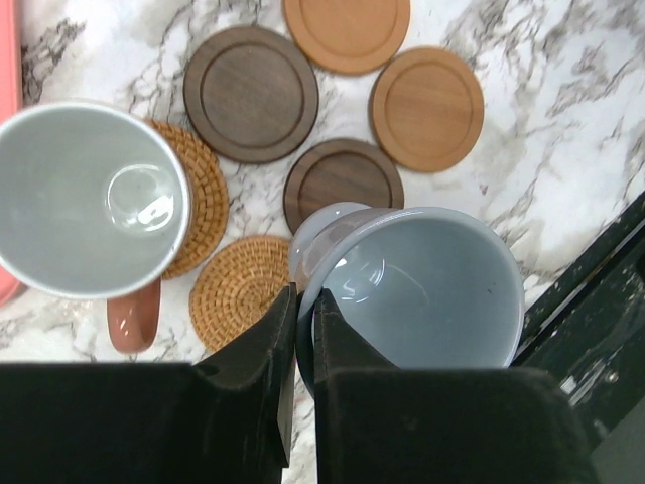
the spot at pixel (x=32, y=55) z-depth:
24.2 cm
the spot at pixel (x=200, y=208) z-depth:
26.9 cm
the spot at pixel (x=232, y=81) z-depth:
26.1 cm
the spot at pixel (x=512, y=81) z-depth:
30.7 cm
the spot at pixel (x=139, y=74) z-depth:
25.5 cm
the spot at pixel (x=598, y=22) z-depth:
31.5 cm
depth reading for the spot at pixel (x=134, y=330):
19.0 cm
